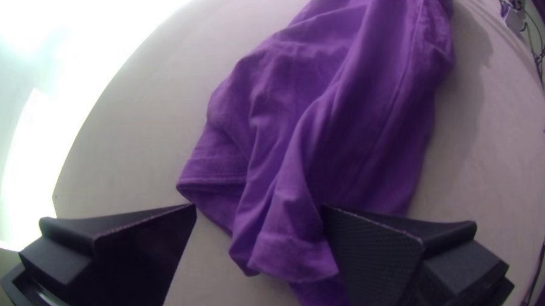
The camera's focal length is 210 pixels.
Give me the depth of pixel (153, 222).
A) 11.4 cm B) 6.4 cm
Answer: B) 6.4 cm
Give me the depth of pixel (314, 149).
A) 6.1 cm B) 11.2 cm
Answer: B) 11.2 cm
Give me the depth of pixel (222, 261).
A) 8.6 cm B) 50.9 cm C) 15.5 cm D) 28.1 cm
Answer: C) 15.5 cm
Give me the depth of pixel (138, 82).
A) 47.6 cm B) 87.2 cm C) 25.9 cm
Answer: C) 25.9 cm
